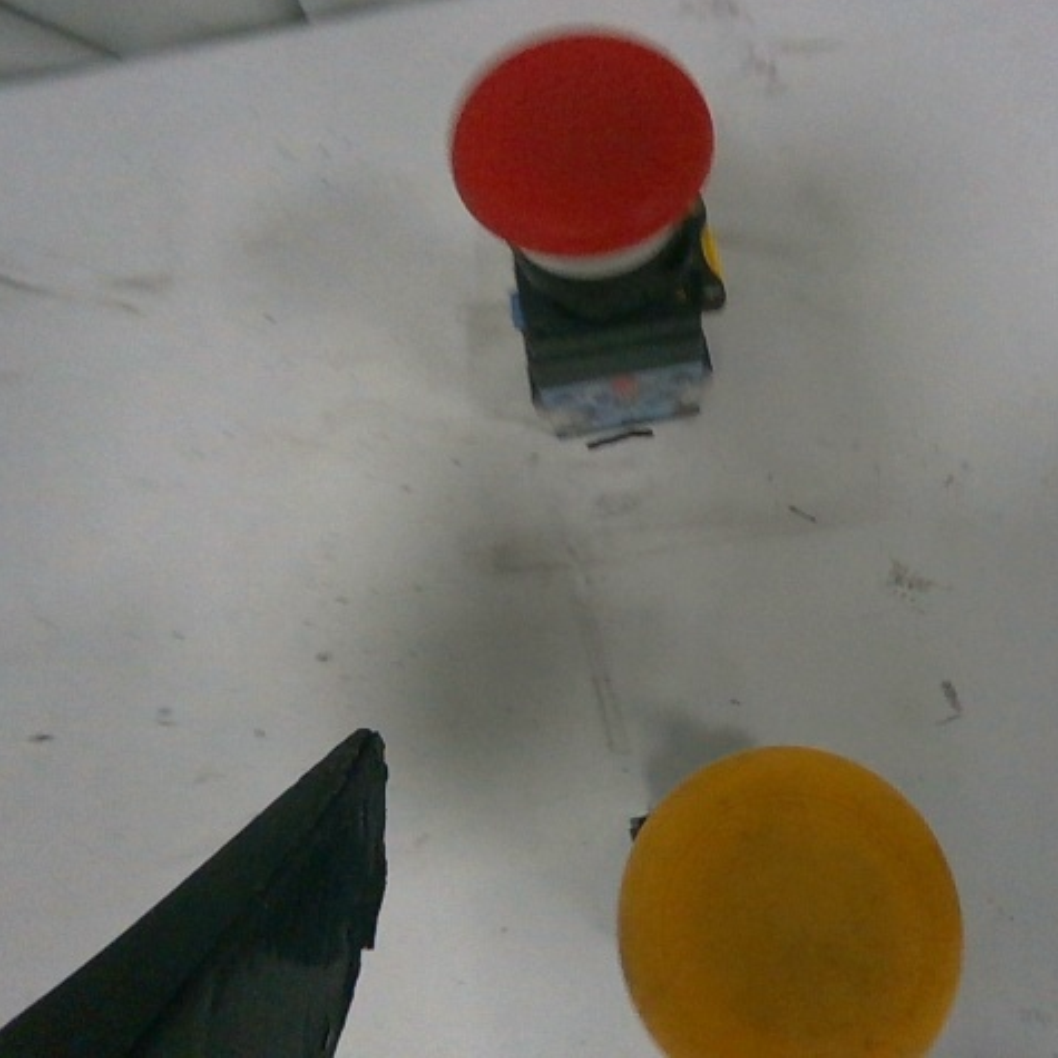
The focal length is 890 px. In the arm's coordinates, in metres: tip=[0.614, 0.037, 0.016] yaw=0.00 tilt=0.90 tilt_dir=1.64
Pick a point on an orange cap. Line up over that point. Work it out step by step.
Orange cap: pixel (794, 898)
Where the gripper would land: (710, 738)
Error right in the picture ≈ 0.008 m
Error up in the picture ≈ -0.017 m
Picture right, in the arm's axes = (cos(yaw), sin(yaw)) = (cos(0.00), sin(0.00)) = (1.000, 0.000)
Picture up, in the arm's axes = (-sin(yaw), cos(yaw)) = (0.000, 1.000)
Move = error right * picture right + error up * picture up = 0.008 * (1.000, 0.000) + (-0.017) * (0.000, 1.000) = (0.008, -0.017) m
Target = tip + move = (0.614, 0.037) + (0.008, -0.017) = (0.622, 0.020) m
Distance to move = sqrt(0.008^2 + (-0.017)^2) = 0.019 m
Lined up before the move (within 0.02 m)? 0.019 < 0.02, so yes
